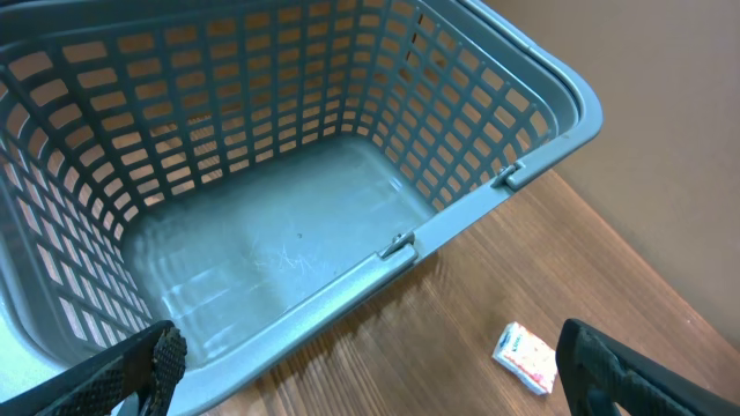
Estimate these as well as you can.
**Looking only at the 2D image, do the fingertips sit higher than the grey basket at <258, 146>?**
No.

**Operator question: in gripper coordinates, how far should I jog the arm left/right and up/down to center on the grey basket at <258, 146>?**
Left by 0.144 m, down by 0.067 m.

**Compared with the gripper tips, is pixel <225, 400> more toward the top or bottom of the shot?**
Bottom.

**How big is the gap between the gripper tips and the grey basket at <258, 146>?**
0.425 m.

